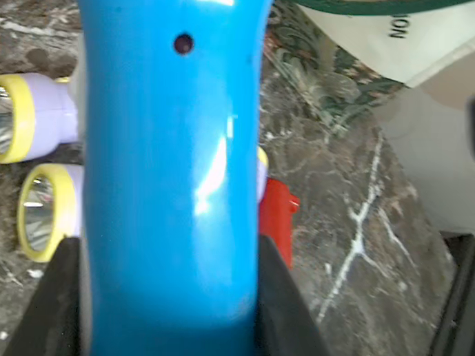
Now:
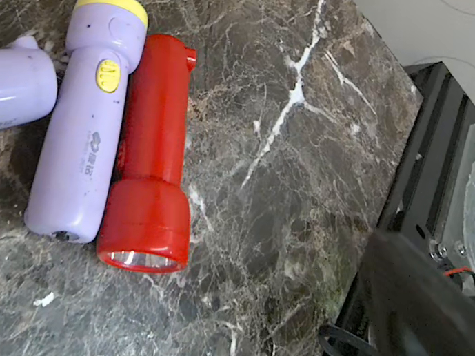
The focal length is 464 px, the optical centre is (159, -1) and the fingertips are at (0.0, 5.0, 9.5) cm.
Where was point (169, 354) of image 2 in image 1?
out of view
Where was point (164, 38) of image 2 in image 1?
[274, 182]
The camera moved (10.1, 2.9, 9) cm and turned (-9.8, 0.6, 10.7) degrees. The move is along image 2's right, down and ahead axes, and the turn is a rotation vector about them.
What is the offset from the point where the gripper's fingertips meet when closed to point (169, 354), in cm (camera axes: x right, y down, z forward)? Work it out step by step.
Match in image 1: out of view, so can't triangulate
Depth by eye ≈ 23.7 cm
Right of the camera ≈ 0.5 cm
Down from the camera ≈ 17.0 cm
Offset = (right, down, depth) - fingertips = (0.5, 17.0, 23.7) - (0.0, 5.0, 9.5) = (0.5, 12.0, 14.2) cm
Is that point where the fingertips would close? no
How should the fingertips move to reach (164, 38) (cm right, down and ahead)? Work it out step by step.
Match in image 1: (274, 182)
Lens distortion: small
Without the rotation = (274, 182) rotated by (9.8, -0.6, -10.7) degrees = (287, 73)
Parallax in x = 287 - 164 = 123 px
Pixels from centre = 287 - 159 = 128 px
Depth = (focal length · move right - pixels from centre · move ahead) / parallax = (464 · 10.1 - 128 · 9) / 123 = (4686.4 - 1152) / 123 = 3534.4 / 123 = 28.7 cm
Right of the camera ≈ 0.3 cm
Down from the camera ≈ 2.2 cm
Offset = (right, down, depth) - fingertips = (0.3, 2.2, 28.7) - (0.0, 5.0, 9.5) = (0.3, -2.8, 19.2) cm
Is that point where the fingertips would close? no
